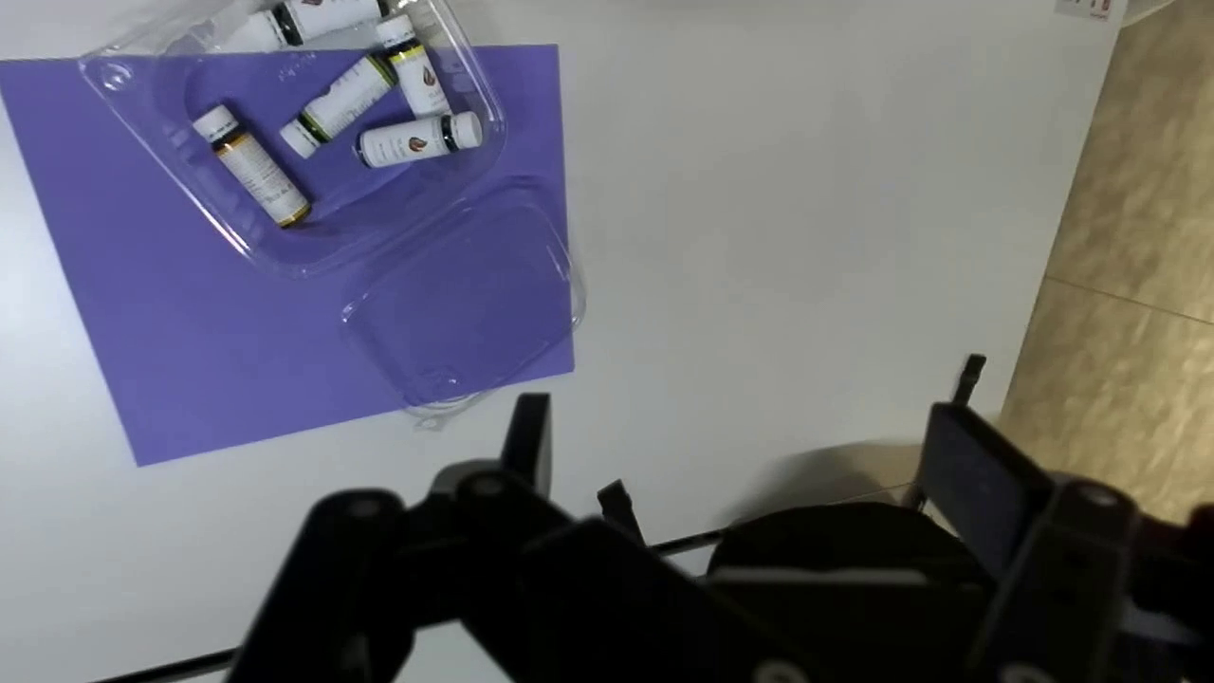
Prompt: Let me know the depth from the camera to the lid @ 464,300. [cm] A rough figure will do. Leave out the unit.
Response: 54

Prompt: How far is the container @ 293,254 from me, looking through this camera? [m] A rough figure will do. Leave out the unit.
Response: 0.48

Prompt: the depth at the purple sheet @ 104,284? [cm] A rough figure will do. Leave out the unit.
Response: 44

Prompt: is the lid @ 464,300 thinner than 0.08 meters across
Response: No.

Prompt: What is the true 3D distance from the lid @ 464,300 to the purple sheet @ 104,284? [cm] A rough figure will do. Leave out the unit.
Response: 23

